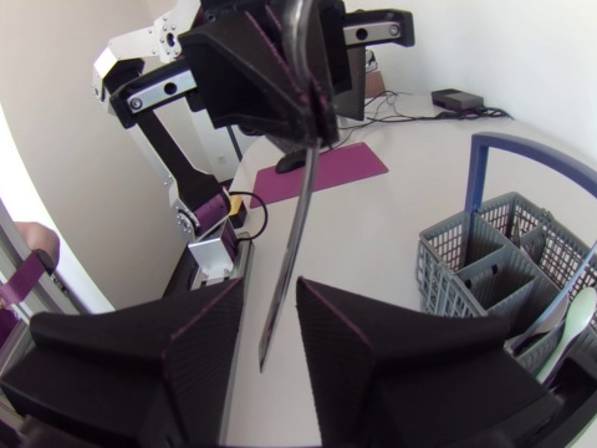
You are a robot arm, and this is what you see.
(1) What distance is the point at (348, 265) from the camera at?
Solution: approximately 0.430 metres
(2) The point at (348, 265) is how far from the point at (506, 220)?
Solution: approximately 0.243 metres
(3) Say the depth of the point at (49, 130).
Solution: approximately 0.889 metres
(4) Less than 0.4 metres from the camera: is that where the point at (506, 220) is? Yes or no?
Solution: yes
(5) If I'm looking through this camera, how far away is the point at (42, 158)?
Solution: approximately 0.859 metres
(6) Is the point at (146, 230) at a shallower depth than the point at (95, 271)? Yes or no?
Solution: no
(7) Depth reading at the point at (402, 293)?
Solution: approximately 0.355 metres
